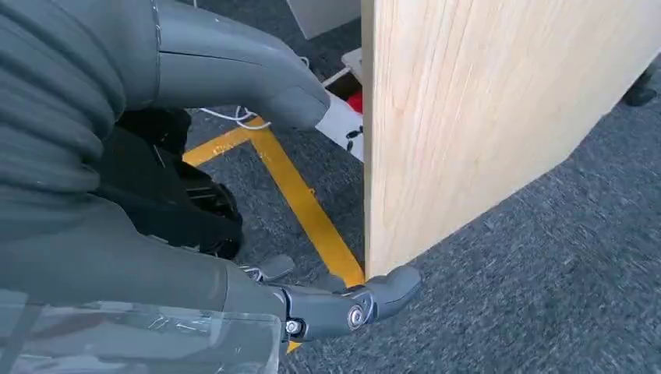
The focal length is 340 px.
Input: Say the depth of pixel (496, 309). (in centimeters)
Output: 64.9 centimeters
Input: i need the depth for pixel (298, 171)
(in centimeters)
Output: 85.6 centimeters
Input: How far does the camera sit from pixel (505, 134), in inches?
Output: 18.4 inches
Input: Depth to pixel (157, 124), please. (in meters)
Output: 0.415 meters
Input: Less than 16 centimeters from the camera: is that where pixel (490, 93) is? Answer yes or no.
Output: No
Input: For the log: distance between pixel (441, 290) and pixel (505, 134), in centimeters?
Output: 34.9 centimeters
